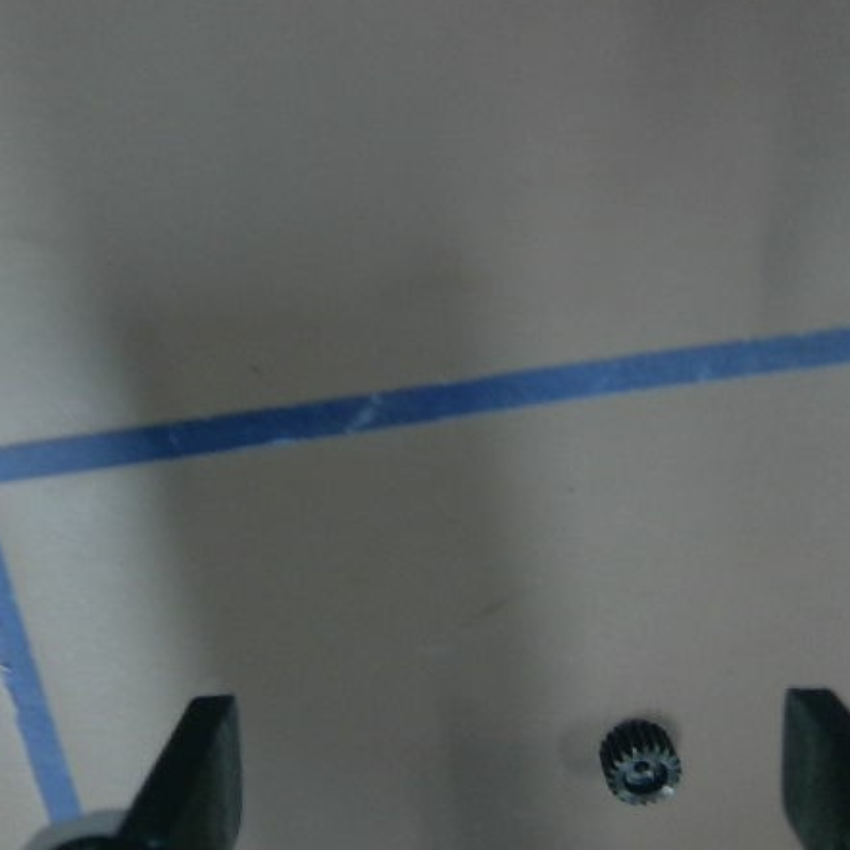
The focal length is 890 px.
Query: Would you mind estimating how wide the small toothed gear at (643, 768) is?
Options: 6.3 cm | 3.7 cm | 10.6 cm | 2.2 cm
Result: 2.2 cm
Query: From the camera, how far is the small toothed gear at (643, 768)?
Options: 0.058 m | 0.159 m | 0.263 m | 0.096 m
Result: 0.263 m
